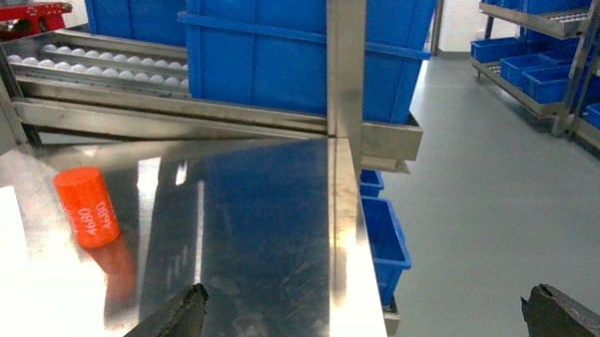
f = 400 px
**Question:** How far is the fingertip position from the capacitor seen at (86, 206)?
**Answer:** That's about 0.434 m.

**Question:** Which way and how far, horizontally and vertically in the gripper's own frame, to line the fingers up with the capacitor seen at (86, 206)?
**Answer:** Shift 0.277 m left and 0.150 m down.

